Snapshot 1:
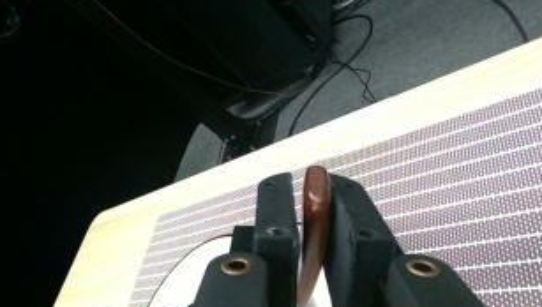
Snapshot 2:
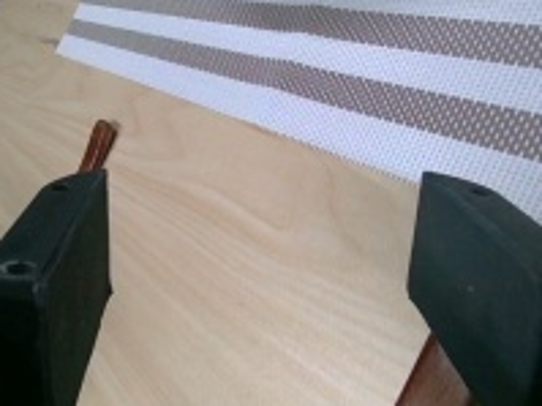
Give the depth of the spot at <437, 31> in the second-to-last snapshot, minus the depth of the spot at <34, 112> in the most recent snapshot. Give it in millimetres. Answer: 934
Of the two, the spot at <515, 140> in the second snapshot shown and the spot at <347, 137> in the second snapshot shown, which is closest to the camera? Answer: spot at <515, 140> in the second snapshot shown
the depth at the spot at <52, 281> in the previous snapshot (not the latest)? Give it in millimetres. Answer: 1066
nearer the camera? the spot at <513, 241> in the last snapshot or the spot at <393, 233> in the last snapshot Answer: spot at <513, 241> in the last snapshot
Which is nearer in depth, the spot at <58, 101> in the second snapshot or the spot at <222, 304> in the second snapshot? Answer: spot at <222, 304> in the second snapshot
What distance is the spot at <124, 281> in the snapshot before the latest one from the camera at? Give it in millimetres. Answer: 417
